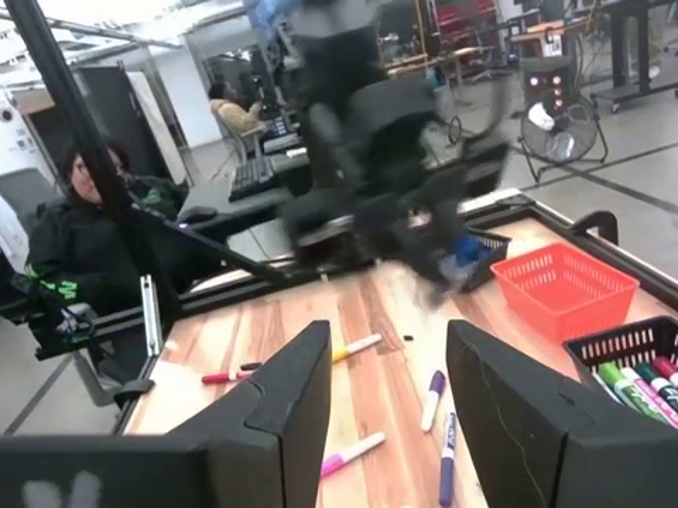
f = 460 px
> If the pink-capped marker at pixel 348,456 were exchanged with the green marker at pixel 617,378, would the pink-capped marker at pixel 348,456 have to travel leftward in the camera's view?
No.
> With the camera looking straight north, which compass direction, east or west, leads from the green marker at pixel 617,378 toward the pink-capped marker at pixel 348,456?
West.
